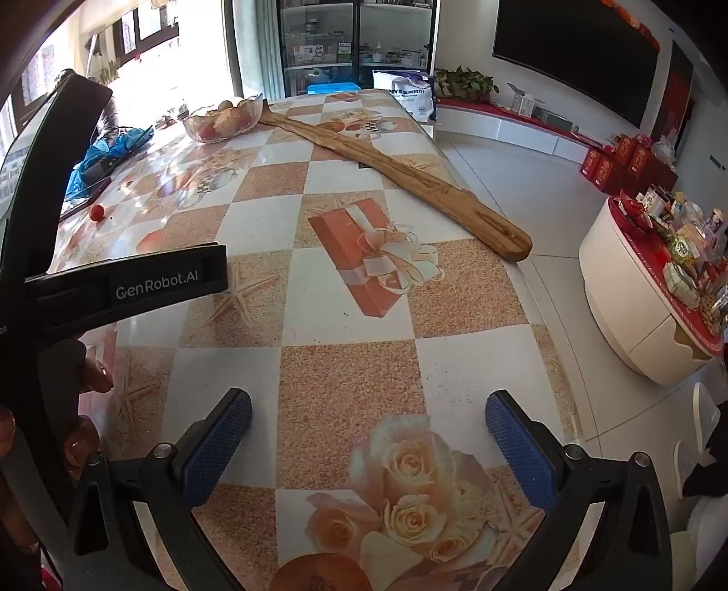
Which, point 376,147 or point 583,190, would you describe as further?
point 583,190

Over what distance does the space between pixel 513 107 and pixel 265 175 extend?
2205 mm

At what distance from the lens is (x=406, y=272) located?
0.155 meters

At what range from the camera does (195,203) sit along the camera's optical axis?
202 millimetres

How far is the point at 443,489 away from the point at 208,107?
520 millimetres

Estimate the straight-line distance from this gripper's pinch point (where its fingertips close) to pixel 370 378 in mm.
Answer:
12

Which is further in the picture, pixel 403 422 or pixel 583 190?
pixel 583 190

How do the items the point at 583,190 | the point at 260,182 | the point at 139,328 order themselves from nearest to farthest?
the point at 139,328 < the point at 260,182 < the point at 583,190

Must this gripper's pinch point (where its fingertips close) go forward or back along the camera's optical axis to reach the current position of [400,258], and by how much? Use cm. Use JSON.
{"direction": "forward", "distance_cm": 3.2}

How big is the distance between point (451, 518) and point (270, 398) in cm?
9.1

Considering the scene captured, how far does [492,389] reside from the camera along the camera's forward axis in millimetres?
113

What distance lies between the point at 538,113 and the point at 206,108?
2.291 meters

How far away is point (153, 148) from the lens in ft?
1.094

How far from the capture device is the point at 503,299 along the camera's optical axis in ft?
0.459

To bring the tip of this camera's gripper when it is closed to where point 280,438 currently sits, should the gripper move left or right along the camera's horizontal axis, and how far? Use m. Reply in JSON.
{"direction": "left", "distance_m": 0.036}

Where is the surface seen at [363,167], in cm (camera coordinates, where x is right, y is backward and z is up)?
(-0.3, -22.8, 12.9)

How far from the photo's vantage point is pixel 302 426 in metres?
0.107

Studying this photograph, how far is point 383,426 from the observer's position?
10.7 cm

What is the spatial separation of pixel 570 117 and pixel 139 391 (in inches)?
109.69

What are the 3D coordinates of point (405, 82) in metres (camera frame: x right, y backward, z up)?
(0.210, -1.140, 1.245)

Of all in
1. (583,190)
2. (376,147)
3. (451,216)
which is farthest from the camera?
(583,190)

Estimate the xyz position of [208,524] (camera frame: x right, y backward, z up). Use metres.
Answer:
(-0.065, -0.077, -0.088)

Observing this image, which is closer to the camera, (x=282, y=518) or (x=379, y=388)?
(x=282, y=518)

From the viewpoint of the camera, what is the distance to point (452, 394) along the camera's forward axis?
11.4 centimetres

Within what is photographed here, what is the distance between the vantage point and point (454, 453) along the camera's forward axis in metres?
0.099

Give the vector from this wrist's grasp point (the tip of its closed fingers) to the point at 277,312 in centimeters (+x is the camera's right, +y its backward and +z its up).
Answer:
(-4.7, -1.0, 3.6)

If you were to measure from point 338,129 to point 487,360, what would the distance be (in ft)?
1.035
